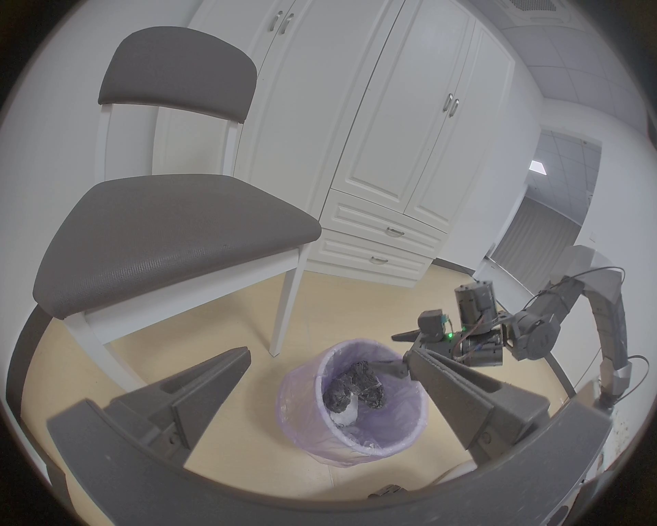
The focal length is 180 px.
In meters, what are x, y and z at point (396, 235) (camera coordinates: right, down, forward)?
(0.361, -0.151, 0.899)

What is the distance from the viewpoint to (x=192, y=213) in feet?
0.611

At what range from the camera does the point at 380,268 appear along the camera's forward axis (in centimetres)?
102.2

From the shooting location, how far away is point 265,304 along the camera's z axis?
0.667 meters

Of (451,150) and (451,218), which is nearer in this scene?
(451,150)

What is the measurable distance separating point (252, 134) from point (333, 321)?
2.652 ft

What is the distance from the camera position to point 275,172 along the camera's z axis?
0.646m

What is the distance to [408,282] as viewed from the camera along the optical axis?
3.746 ft

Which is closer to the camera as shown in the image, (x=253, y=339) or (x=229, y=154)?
(x=229, y=154)

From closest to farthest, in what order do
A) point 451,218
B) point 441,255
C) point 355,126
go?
1. point 355,126
2. point 451,218
3. point 441,255

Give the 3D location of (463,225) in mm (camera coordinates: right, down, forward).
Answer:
(1479, -416, 1627)

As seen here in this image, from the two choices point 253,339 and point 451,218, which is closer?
point 253,339

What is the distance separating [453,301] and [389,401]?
1.300 meters

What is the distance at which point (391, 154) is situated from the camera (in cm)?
67.2

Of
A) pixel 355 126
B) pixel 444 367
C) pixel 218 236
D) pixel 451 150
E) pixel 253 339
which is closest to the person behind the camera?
pixel 444 367

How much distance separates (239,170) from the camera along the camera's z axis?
24.02 inches

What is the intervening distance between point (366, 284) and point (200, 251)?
0.970 meters

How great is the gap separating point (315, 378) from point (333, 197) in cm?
67.8

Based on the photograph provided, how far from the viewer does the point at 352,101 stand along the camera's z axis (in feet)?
1.737

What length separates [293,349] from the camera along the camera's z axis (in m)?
0.548

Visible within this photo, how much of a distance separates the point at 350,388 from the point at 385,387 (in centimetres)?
8.2

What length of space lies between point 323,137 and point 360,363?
75.6cm

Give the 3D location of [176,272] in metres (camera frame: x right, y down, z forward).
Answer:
(-0.132, 0.008, 0.123)
